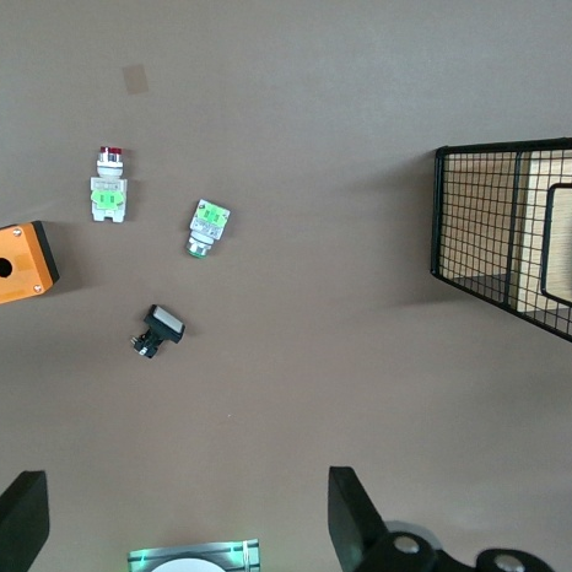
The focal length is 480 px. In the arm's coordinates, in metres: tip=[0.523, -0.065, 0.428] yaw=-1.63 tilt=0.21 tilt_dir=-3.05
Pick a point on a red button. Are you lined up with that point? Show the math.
Red button: at (108, 184)
Going straight down, the gripper lands at: (200, 250)
Error right in the picture ≈ -0.100 m
Error up in the picture ≈ 0.080 m
Picture right, in the arm's axes = (cos(yaw), sin(yaw)) = (cos(-1.63), sin(-1.63)) = (-0.059, -0.998)
Picture up, in the arm's axes = (-sin(yaw), cos(yaw)) = (0.998, -0.059)
Move = error right × picture right + error up × picture up = -0.100 × (-0.059, -0.998) + 0.080 × (0.998, -0.059) = (0.086, 0.095) m
Goal = tip + move = (0.523, -0.065) + (0.086, 0.095) = (0.609, 0.030) m
Distance to move = √(0.086² + 0.095²) = 0.128 m
Lined up (within 0.02 m)? 0.128 ≥ 0.02, so no
